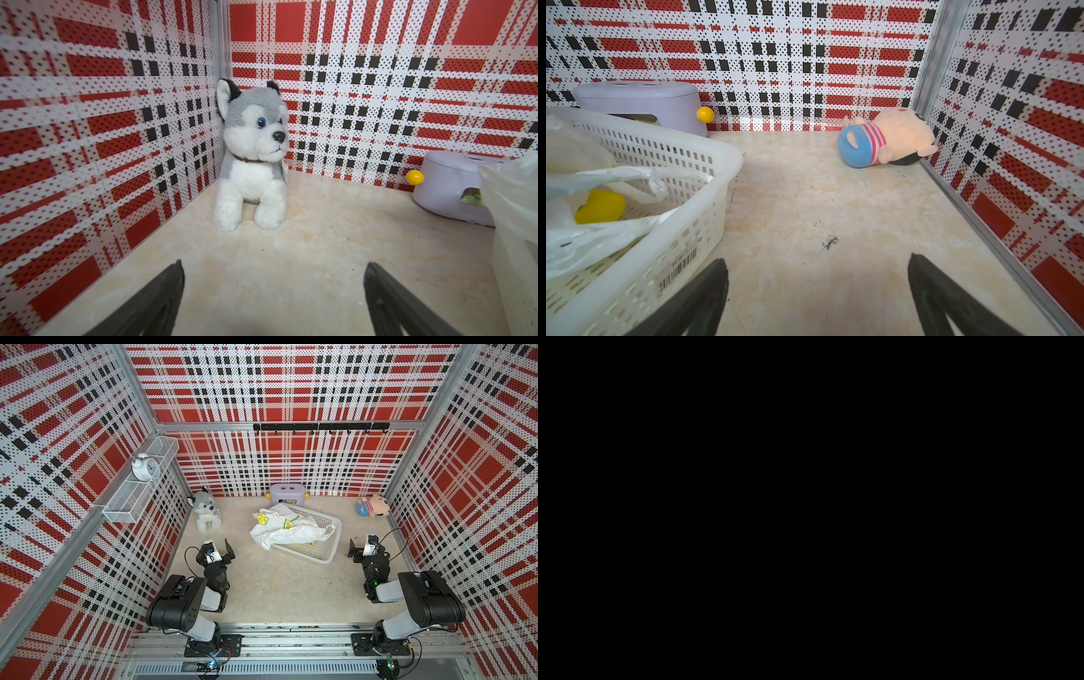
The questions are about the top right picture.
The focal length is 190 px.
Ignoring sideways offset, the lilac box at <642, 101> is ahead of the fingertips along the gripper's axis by 28.4 centimeters.
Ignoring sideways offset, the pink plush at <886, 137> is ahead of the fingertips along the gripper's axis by 25.8 centimeters.
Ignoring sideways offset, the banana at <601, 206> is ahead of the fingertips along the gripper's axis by 9.3 centimeters.
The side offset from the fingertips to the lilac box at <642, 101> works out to 31.7 centimeters to the left.
